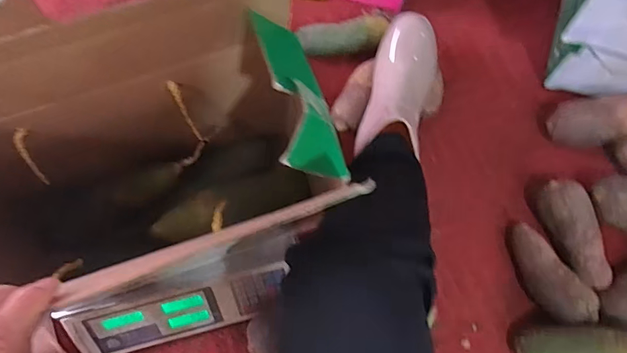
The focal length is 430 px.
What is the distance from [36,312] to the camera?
21.6cm

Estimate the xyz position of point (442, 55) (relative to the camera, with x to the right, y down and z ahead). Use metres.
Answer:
(0.225, -0.212, 0.764)

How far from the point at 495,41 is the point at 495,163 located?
0.216 metres

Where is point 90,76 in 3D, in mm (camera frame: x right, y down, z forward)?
(-173, -77, 323)

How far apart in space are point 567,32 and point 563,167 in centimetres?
22.1

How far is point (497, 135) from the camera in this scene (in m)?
0.732

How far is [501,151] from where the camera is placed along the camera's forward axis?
729 millimetres

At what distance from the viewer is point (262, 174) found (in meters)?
0.584

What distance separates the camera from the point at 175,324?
2.008 ft

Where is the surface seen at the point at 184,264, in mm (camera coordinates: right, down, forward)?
(-169, 114, 552)

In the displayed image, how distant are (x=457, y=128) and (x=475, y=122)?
0.032m

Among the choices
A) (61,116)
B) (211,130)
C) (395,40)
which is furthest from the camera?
(395,40)

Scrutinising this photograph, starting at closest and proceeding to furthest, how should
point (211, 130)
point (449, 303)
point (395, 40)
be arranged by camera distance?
point (211, 130), point (395, 40), point (449, 303)

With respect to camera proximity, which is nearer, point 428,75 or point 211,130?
point 211,130

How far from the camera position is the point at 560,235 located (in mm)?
681

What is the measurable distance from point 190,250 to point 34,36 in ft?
1.143

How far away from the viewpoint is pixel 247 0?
0.995 feet

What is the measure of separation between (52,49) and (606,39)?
2.169 ft

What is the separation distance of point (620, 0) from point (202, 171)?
56.0 cm

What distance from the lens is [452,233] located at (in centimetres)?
71.1

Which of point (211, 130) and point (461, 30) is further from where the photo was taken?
point (461, 30)

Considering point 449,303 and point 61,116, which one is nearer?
point 61,116

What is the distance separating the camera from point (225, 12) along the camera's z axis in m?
0.307
